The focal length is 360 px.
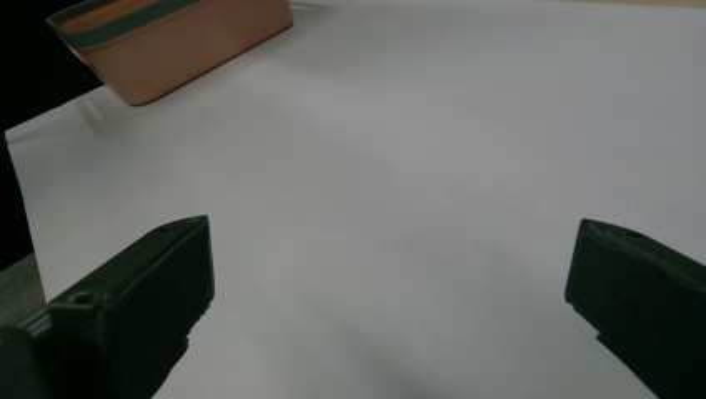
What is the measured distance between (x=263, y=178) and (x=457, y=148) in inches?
5.59

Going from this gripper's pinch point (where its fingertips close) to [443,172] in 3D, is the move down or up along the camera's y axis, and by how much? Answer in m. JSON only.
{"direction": "up", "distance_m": 0.024}

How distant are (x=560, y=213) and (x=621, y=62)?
16.5cm

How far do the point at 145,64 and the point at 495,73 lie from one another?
0.365 meters

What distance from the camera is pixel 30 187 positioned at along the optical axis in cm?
34.8

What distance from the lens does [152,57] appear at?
399 millimetres

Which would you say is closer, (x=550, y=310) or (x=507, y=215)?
(x=550, y=310)

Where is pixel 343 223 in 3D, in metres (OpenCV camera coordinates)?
(-0.005, 0.015, 0.222)

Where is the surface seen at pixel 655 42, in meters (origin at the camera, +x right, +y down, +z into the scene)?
(0.234, -0.122, 0.278)

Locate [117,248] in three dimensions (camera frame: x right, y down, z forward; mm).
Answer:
(-168, 35, 256)

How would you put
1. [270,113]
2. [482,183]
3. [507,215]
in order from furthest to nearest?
[270,113]
[482,183]
[507,215]

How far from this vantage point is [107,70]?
389 mm

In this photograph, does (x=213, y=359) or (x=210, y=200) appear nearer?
(x=213, y=359)

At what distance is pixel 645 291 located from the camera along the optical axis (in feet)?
0.200

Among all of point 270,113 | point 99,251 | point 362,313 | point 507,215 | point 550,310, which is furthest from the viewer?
point 270,113

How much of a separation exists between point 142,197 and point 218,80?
194mm

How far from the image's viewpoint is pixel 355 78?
35.2cm

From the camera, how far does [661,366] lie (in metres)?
0.059

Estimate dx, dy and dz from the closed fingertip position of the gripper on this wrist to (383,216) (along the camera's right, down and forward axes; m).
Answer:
(0.010, 0.004, 0.106)

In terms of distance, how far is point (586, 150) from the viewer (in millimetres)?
217

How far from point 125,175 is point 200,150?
7.2cm

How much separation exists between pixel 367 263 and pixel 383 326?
3.8 centimetres

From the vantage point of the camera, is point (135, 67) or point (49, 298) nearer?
point (49, 298)

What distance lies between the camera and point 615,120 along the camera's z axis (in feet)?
0.749

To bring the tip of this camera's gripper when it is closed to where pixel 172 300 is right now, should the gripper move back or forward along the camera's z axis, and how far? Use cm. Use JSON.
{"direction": "back", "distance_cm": 3.9}

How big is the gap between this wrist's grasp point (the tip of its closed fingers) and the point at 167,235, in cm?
5.9

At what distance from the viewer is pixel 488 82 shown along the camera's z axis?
0.293 metres
